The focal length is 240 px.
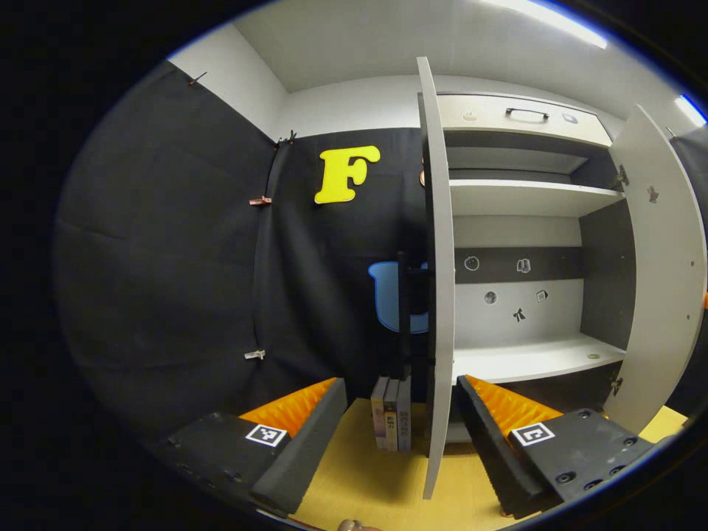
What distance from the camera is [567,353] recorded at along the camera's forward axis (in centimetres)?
37.2

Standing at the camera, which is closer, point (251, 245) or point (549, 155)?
point (549, 155)

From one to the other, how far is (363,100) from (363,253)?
3.584 ft

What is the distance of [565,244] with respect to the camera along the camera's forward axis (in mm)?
513

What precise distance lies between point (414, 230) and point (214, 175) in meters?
0.82

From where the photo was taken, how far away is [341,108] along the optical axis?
44.74 inches

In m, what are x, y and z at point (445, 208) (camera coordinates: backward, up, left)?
(-0.174, 0.053, -0.072)

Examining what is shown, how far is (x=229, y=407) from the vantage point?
0.63 metres

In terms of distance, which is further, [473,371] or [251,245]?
[251,245]

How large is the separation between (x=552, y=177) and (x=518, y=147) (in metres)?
0.24

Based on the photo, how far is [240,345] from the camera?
78.8 cm

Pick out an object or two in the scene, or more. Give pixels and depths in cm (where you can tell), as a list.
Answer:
- cabinet (519, 220): 57.9 cm
- table (371, 487)

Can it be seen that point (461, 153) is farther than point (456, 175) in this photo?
No

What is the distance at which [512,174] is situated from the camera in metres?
0.59

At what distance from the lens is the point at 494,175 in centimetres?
61.4

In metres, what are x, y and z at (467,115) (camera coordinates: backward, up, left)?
(-0.409, 0.416, -0.247)

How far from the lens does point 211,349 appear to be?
2.147ft

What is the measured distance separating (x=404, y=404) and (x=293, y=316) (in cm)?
62.6
